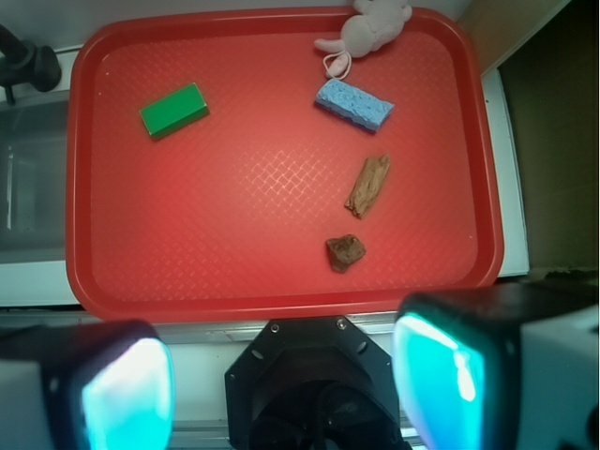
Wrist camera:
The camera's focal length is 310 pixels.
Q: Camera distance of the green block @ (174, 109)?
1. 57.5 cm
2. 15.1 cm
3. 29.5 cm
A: 3. 29.5 cm
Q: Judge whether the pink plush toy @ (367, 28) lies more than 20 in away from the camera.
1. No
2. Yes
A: 1. No
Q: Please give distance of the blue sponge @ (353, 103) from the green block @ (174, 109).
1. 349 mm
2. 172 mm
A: 2. 172 mm
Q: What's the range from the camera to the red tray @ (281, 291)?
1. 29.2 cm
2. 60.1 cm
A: 1. 29.2 cm
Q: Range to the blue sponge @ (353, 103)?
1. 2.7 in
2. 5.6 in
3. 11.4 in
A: 3. 11.4 in
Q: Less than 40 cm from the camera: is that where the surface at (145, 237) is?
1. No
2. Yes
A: 2. Yes
